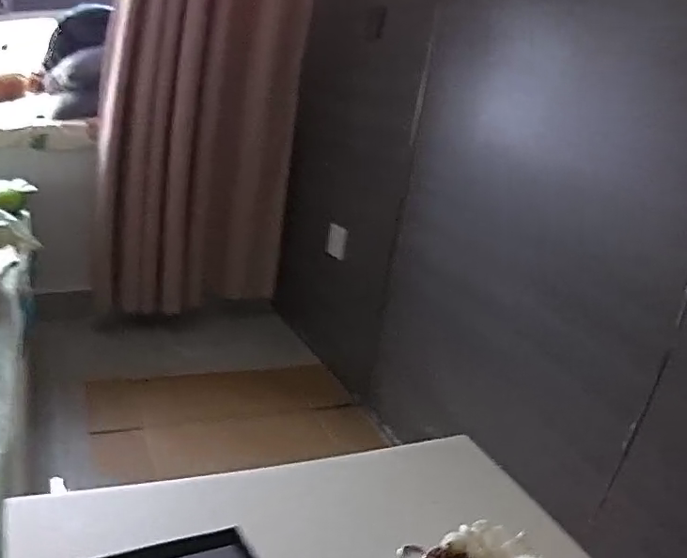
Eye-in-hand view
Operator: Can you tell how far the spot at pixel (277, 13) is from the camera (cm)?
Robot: It's roughly 163.3 centimetres from the lens.
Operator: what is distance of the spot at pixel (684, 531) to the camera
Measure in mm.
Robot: 638 millimetres, roughly.
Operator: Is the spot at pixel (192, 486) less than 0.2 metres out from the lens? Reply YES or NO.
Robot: NO
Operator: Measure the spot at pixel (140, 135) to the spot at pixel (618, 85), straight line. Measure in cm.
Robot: Approximately 123.1 centimetres.
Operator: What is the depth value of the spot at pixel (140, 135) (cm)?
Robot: The spot at pixel (140, 135) sits about 154.3 centimetres away.
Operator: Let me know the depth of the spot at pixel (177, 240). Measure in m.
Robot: 1.679 metres from the camera.
